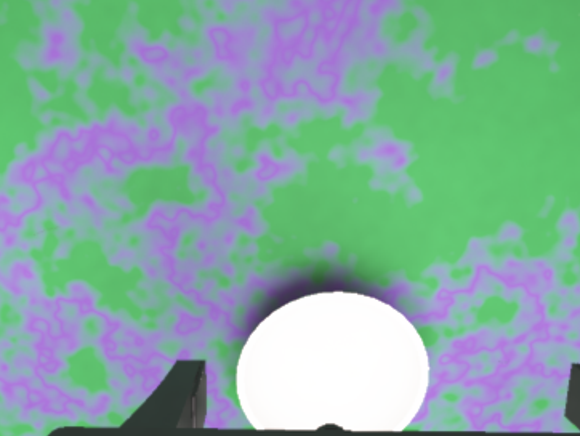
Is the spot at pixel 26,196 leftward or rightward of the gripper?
Left
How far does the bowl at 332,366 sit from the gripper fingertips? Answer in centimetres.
16.3 cm
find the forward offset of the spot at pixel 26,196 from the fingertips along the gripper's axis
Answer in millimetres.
142 mm
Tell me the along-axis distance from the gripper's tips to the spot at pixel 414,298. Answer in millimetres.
153 mm
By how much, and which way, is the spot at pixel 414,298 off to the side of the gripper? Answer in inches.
1.7 in right
